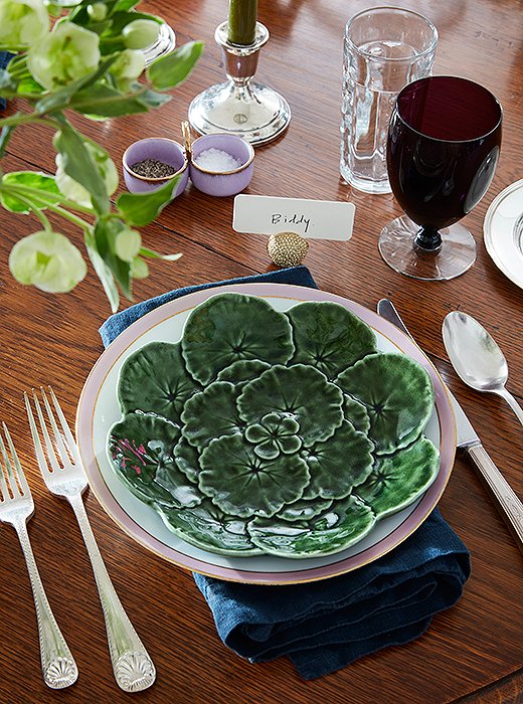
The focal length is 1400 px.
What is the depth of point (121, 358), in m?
0.959
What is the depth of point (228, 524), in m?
0.893
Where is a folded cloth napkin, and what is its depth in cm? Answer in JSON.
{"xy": [341, 598], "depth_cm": 85.8}
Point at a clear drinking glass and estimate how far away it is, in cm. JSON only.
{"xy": [378, 85], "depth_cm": 115.7}
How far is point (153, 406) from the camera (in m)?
0.936
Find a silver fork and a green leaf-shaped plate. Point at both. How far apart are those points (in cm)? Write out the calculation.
Silver fork: at (72, 489), depth ≈ 92.6 cm
Green leaf-shaped plate: at (273, 428), depth ≈ 95.0 cm
Gap across the image ≈ 13.8 cm
Depth gap = 95.0 − 92.6 = 2.4 cm
Total distance = √(gap across the image² + depth gap²) = √(13.8² + 2.4²) = 14.0 cm
